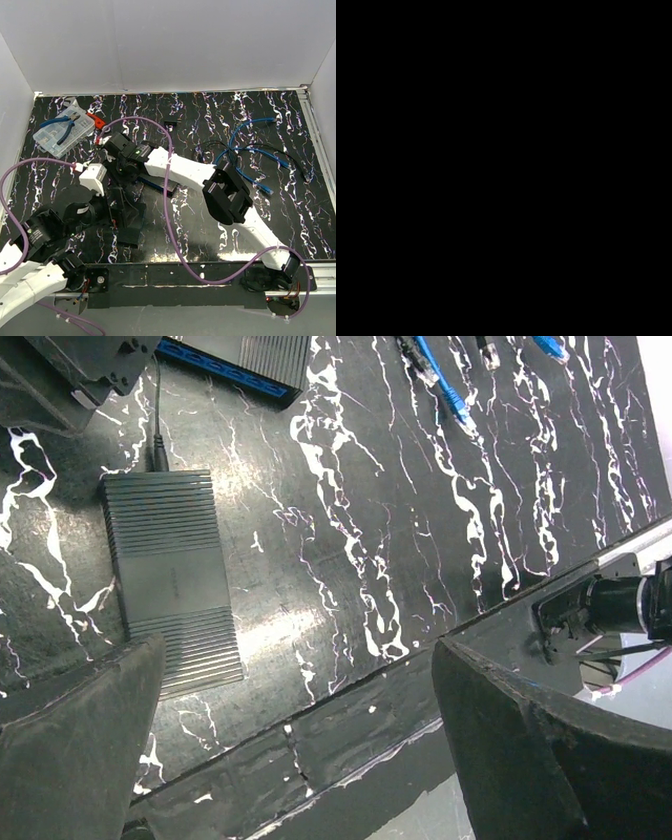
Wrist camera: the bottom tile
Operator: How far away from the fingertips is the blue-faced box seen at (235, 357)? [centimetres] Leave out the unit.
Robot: 23.8
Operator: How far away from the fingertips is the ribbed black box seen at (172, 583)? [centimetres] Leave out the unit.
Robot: 15.6
